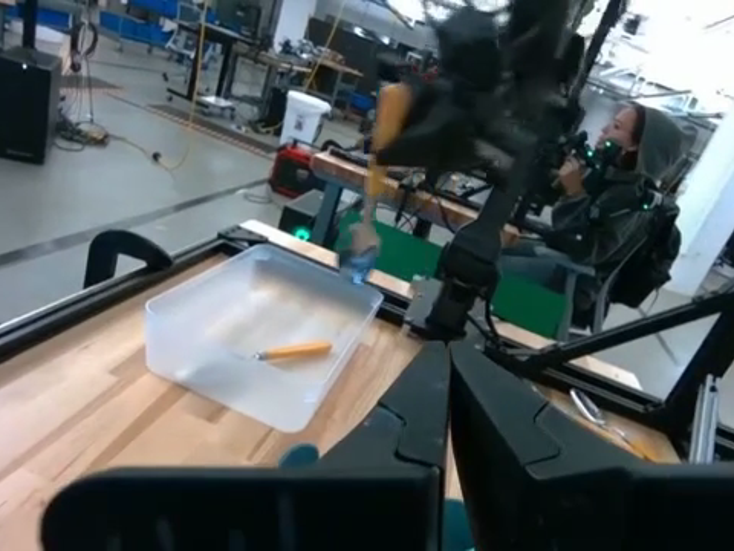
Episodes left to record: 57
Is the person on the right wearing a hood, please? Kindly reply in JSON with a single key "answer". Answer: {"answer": "yes"}
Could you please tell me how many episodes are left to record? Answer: 57 episodes
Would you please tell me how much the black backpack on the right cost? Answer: Can't tell from the photo.
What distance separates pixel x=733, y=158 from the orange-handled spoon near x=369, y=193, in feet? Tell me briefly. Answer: Roughly 17.0 ft.
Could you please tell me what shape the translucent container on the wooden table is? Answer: It is a rectangular, open-topped box with rounded corners.
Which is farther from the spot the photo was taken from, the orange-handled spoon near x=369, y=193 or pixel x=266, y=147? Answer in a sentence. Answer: It would be pixel x=266, y=147.
